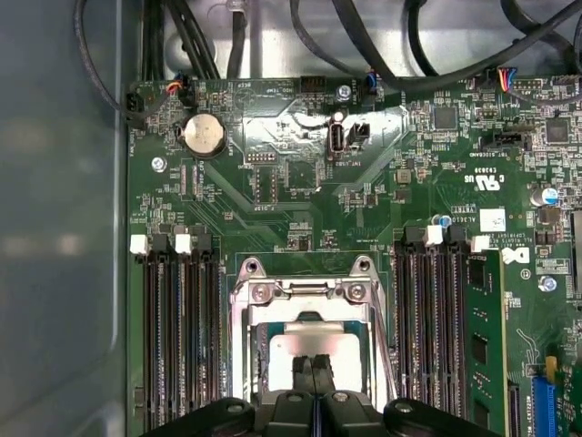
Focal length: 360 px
Q: Point (503,19) and the socket at (305,293): distance?
(a) 38 cm (b) 76 cm (c) 19 cm
A: c
Q: I'd like the distance from the camera to point (326,293).
(a) 31 cm (b) 18 cm
A: b
Q: Depth reading at the socket at (305,293)?
(a) 28 cm (b) 11 cm (c) 45 cm (d) 18 cm
A: d
